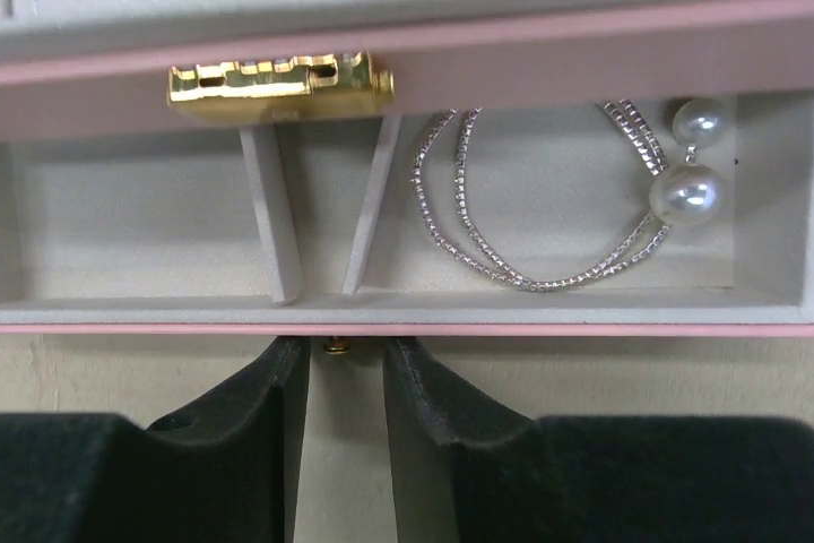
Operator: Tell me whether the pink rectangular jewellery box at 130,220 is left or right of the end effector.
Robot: Left.
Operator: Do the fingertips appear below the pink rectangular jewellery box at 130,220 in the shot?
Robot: Yes.
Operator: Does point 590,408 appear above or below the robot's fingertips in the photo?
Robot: Below.
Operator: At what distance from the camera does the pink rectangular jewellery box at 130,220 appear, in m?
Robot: 0.157 metres.
